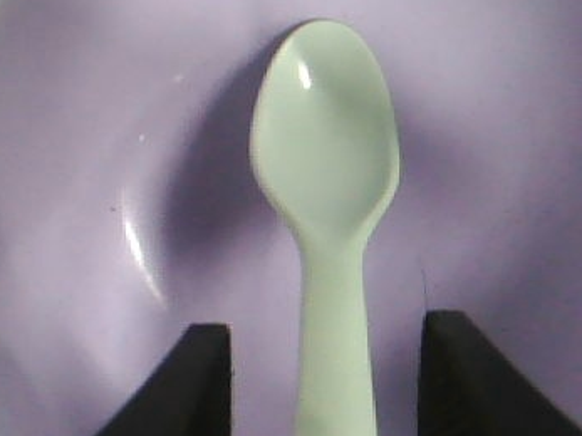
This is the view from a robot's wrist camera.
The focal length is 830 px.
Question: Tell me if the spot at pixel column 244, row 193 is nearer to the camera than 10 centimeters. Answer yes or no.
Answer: No.

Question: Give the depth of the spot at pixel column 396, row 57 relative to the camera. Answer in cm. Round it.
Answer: 19 centimeters.

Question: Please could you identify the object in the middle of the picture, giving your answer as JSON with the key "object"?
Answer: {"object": "spoon"}

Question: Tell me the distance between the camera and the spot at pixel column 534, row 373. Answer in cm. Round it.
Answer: 18 centimeters.

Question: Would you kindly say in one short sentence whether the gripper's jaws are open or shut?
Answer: The gripper's jaws are open.

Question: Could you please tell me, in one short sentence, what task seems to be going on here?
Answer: The gripper seems to be getting ready to pick up a spoon, or has just put it down.

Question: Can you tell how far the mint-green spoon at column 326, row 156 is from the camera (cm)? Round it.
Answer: 18 centimeters.

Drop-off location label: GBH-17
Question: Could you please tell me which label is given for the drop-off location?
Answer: GBH-17

